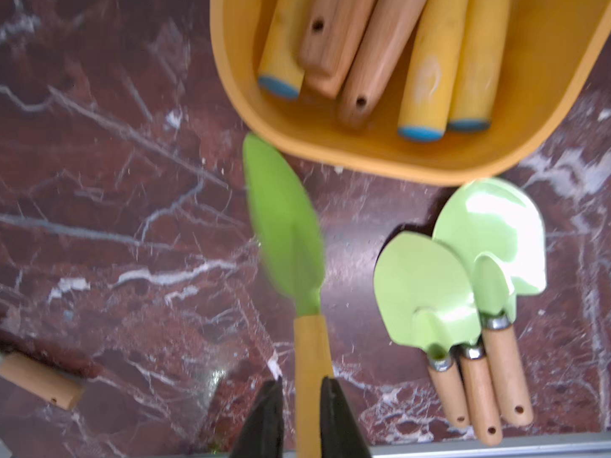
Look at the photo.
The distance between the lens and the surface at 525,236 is 0.205 metres.
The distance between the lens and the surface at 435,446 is 0.305 metres.
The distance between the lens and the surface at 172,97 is 0.200 metres.
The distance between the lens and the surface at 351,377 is 0.279 metres.
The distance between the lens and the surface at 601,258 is 0.220 metres.
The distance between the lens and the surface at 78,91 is 0.202 metres.
